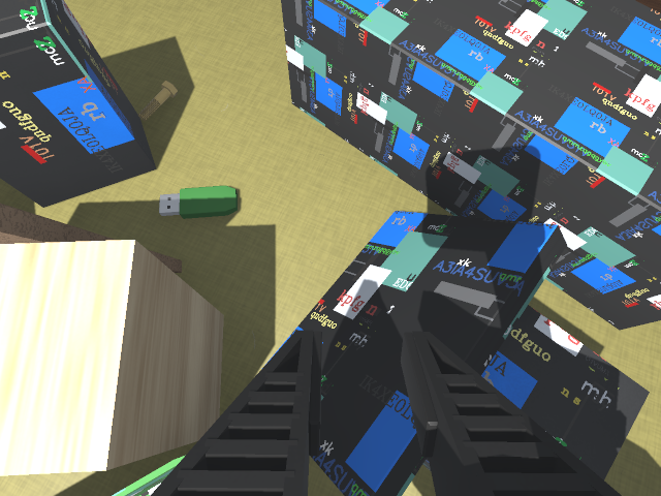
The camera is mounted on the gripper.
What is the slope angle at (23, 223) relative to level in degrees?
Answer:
approx. 90°
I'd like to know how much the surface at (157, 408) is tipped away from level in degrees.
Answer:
approx. 90°
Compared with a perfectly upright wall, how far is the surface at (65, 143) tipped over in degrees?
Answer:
approx. 0°
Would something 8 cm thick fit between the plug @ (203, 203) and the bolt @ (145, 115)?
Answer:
no
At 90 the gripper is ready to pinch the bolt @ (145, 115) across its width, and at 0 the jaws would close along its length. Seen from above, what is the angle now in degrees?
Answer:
approx. 57°
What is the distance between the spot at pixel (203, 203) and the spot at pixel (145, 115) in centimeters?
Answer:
approx. 8 cm
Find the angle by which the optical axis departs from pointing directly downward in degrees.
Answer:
approx. 20°
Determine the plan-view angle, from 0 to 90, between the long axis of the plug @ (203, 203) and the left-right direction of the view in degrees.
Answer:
approx. 5°
